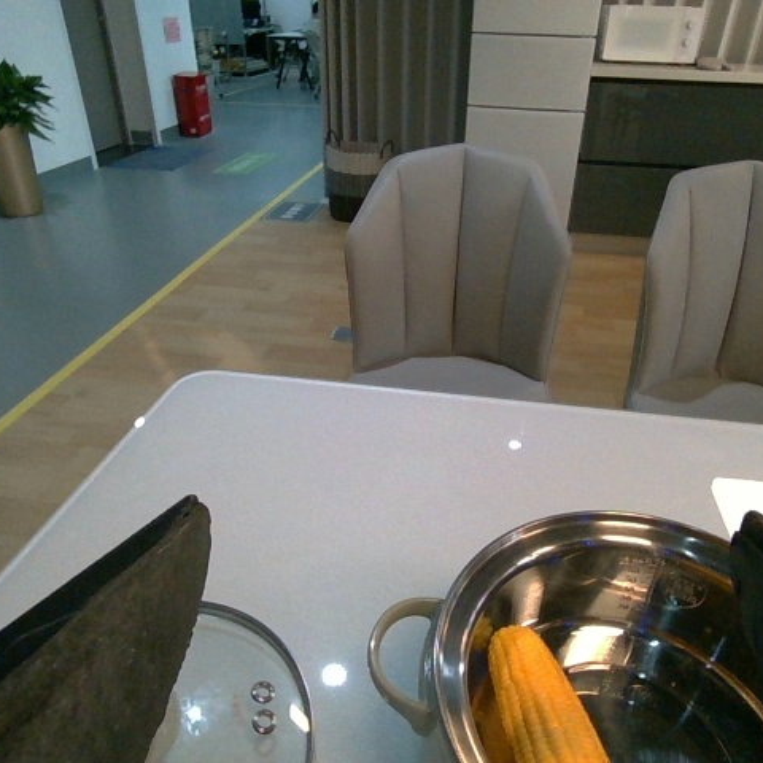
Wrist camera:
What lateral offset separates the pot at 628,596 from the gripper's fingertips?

right by 135 mm

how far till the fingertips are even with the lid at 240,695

about 212 mm

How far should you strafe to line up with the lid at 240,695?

left by 133 mm

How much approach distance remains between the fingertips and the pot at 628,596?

about 214 mm

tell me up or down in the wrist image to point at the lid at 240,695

down

